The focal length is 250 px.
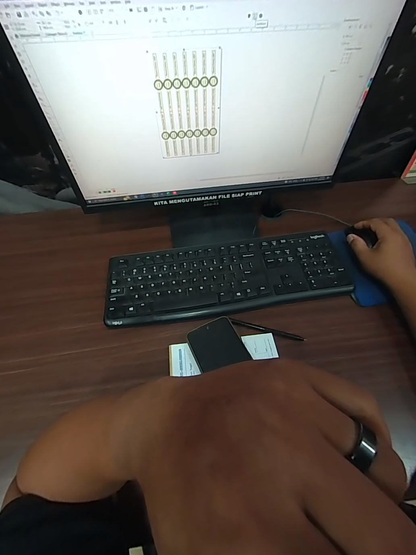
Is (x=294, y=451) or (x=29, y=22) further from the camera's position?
(x=29, y=22)

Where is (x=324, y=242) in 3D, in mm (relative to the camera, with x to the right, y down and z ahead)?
(231, -70, 501)

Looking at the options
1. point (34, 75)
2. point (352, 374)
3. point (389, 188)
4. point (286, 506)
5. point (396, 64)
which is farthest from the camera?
point (389, 188)

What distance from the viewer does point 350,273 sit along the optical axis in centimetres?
48.1

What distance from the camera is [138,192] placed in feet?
1.540

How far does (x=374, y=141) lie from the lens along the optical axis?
23.76 inches

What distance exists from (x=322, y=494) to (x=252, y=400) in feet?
0.108

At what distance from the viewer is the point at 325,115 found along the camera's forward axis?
40.8 cm

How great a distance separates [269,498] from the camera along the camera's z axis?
0.244ft

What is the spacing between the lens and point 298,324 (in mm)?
430

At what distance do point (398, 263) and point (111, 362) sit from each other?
50.0 cm

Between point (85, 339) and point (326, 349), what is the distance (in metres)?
0.402

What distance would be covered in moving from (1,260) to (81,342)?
0.272 m

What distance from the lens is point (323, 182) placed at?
0.519 meters

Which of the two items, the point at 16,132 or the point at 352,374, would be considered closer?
the point at 352,374

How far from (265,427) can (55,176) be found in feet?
2.157

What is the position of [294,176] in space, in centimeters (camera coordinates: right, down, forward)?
(16.5, -19.5, 48.5)

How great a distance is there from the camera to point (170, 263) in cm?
48.2

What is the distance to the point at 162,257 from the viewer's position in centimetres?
49.1

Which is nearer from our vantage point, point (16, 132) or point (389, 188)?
point (16, 132)

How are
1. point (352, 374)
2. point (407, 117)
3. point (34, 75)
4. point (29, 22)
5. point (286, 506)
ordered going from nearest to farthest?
point (286, 506) < point (29, 22) < point (34, 75) < point (352, 374) < point (407, 117)

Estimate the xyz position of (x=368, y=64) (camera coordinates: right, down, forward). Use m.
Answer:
(0.229, -0.304, 0.360)

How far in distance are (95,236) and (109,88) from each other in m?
0.307
